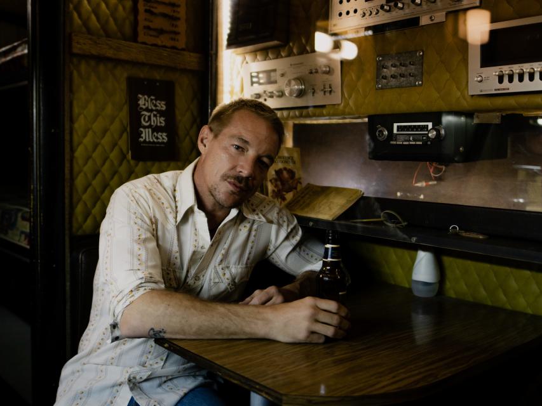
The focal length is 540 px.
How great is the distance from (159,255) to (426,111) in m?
1.08

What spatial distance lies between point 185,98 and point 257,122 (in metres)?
0.93

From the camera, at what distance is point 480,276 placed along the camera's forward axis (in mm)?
2001

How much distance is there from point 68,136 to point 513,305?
187 cm

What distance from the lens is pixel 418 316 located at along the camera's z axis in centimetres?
176

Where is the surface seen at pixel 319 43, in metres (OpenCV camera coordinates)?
(0.21, -0.69, 2.33)

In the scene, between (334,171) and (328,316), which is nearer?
(328,316)

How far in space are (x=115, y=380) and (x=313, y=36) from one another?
160 cm

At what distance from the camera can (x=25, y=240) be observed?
2873 mm

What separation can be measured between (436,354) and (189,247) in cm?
85

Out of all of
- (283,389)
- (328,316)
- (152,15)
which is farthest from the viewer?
(152,15)

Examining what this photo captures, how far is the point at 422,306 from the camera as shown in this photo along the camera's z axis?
1.91 metres

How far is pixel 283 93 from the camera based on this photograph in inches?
98.2

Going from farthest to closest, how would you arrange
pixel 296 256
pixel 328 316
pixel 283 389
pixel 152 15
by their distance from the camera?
pixel 152 15 > pixel 296 256 > pixel 328 316 > pixel 283 389

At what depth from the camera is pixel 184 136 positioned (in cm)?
265

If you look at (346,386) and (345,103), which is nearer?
(346,386)

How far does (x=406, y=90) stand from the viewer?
80.0 inches

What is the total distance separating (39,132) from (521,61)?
181cm

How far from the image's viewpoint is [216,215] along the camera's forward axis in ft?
6.25

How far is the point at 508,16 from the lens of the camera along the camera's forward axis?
5.69ft

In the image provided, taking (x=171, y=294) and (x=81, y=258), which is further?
(x=81, y=258)

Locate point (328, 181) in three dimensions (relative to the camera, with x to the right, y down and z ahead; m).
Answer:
(0.28, -0.10, 2.62)

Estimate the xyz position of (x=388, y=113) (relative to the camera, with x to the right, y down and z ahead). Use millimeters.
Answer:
(454, -345, 2067)
